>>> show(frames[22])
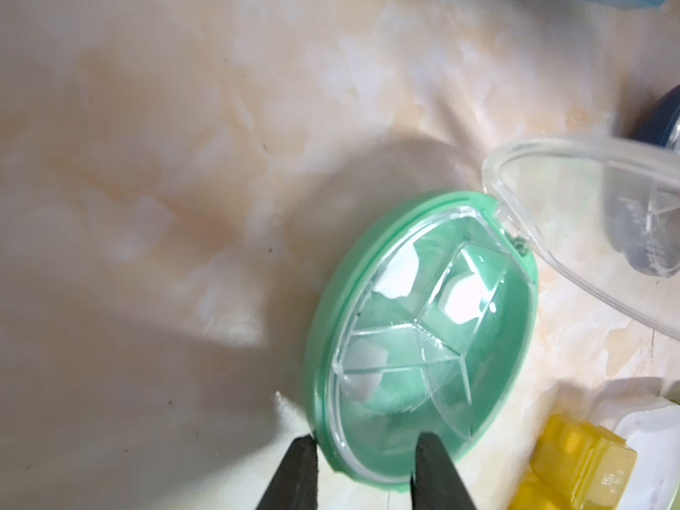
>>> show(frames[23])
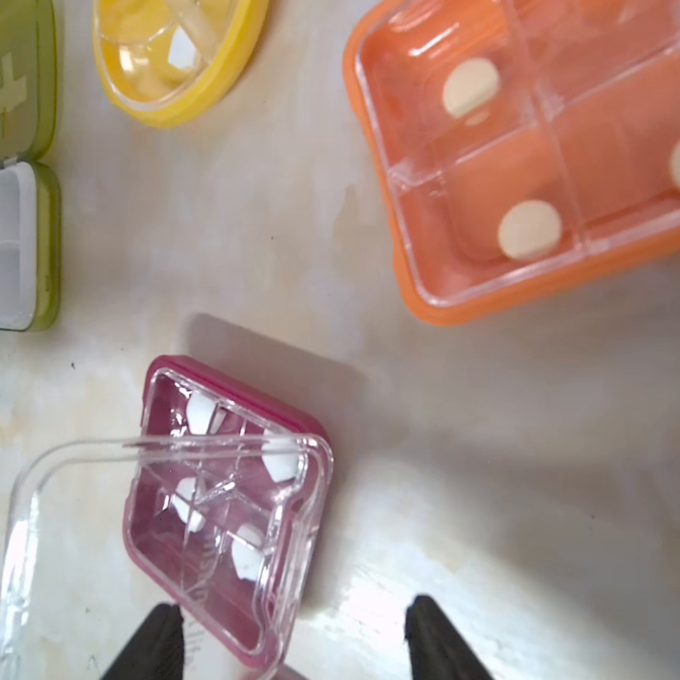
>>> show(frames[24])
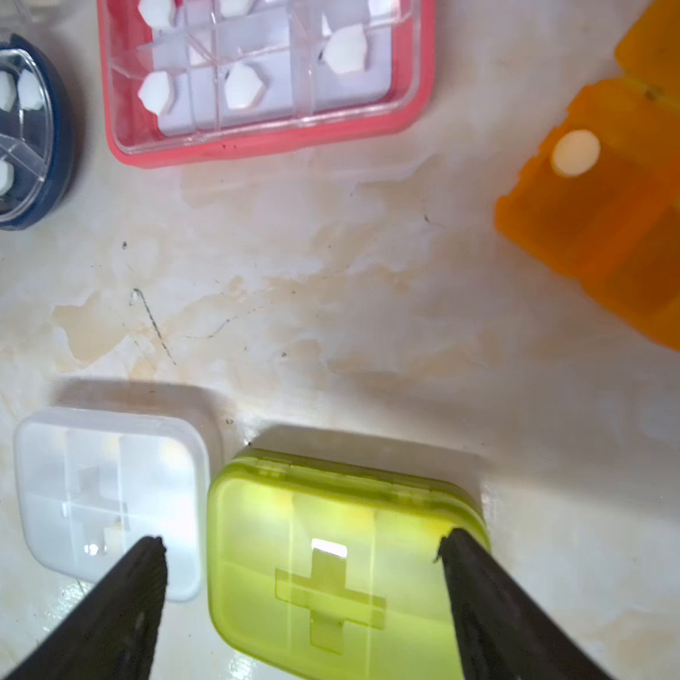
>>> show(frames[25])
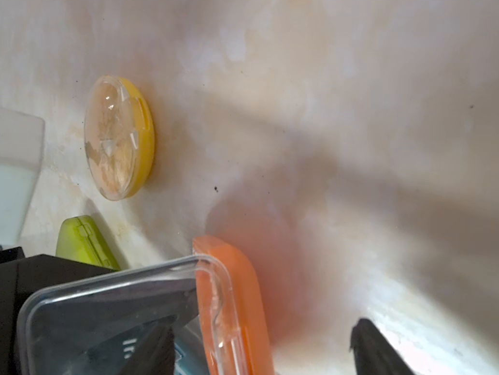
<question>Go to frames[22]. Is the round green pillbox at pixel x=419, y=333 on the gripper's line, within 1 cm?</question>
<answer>no</answer>
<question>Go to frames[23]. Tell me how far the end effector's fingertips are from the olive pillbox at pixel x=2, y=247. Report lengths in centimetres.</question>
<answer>20.5 cm</answer>
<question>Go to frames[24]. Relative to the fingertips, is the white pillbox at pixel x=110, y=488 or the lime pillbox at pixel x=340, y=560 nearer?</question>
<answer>the lime pillbox</answer>
